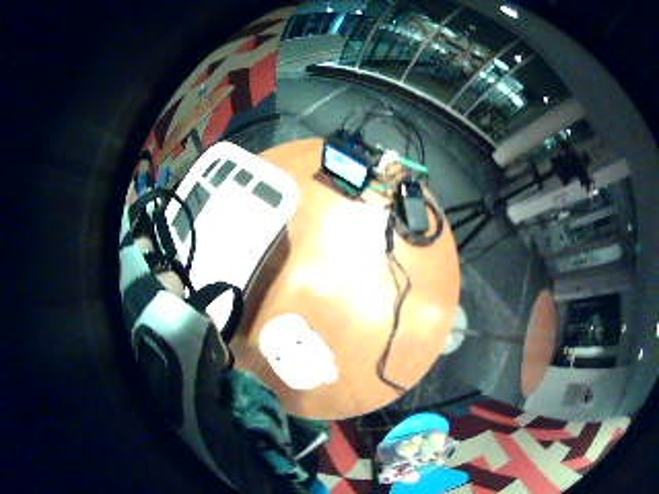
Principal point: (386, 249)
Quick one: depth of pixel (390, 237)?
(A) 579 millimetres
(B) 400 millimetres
(B)
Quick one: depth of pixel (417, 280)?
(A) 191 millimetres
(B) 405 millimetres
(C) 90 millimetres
(B)
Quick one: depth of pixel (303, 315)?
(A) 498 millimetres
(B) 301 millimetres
(B)
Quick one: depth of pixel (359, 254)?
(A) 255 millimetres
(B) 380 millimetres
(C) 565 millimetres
(B)
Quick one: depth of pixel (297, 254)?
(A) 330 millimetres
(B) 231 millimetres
(A)
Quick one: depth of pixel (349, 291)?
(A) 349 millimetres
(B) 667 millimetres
(A)
